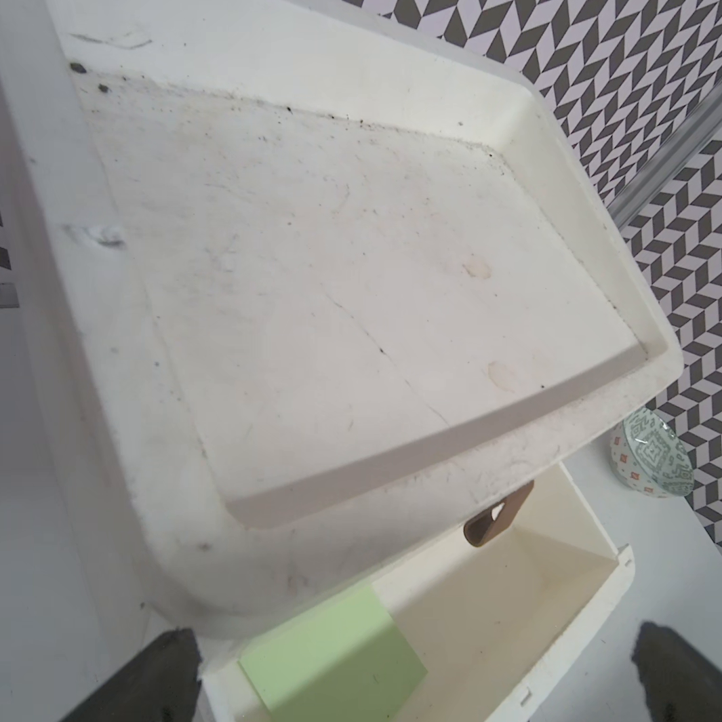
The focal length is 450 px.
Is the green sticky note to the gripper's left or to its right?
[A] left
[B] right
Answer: A
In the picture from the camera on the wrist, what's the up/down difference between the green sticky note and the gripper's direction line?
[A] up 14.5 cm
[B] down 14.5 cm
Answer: B
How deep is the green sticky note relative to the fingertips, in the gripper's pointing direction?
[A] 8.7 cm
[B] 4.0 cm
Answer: A
